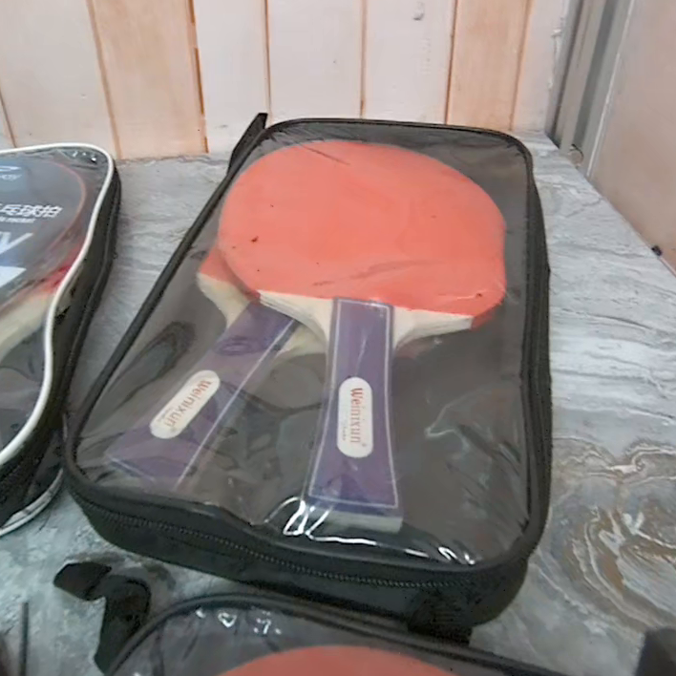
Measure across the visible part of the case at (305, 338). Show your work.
Actual size: about 17.6 cm
Endpoints: (148, 296), (549, 405)
Apparent size = sqrt((549 - 148)^2 + (405 - 296)^2) = 416 px
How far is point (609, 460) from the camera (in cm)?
25.0
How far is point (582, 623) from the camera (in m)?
0.202
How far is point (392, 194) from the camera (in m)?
0.347
